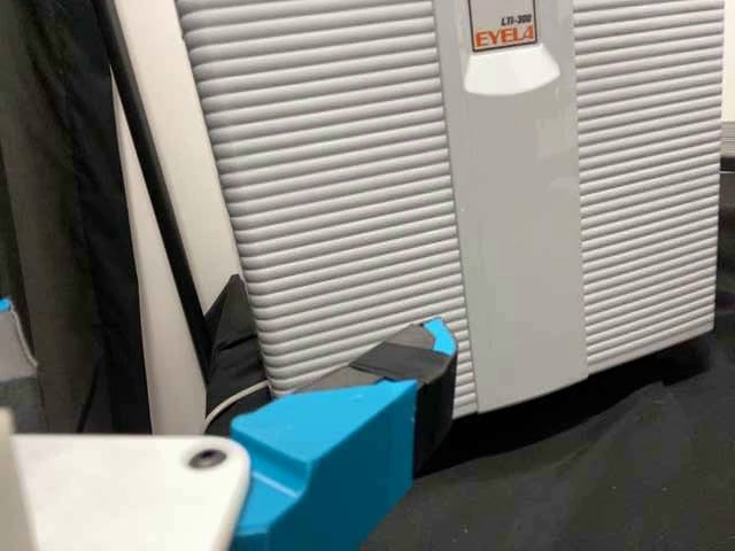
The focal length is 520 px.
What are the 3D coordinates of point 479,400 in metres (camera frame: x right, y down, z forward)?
(0.073, 0.080, 0.325)

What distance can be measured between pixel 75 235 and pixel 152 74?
0.29 meters

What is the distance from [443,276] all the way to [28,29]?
81.9 centimetres

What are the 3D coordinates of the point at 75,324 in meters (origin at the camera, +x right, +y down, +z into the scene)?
(-0.465, 0.083, 0.835)

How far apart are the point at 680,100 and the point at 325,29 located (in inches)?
8.92

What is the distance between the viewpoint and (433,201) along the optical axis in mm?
287

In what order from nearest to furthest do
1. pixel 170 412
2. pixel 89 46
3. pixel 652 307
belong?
1. pixel 652 307
2. pixel 89 46
3. pixel 170 412

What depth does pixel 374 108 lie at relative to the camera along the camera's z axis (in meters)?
0.27

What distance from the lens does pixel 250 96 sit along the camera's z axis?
25.0cm

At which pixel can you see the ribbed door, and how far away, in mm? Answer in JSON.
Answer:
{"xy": [346, 195], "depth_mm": 273}

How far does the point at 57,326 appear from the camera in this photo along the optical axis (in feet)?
2.60

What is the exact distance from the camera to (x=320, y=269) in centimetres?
28.0

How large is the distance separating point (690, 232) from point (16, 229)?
31.38 inches

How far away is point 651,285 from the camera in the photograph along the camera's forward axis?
13.67 inches

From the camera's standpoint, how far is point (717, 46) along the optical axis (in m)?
0.32

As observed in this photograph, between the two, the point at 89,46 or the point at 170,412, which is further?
the point at 170,412

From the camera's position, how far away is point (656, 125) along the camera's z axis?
320 mm

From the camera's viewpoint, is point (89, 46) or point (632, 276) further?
point (89, 46)
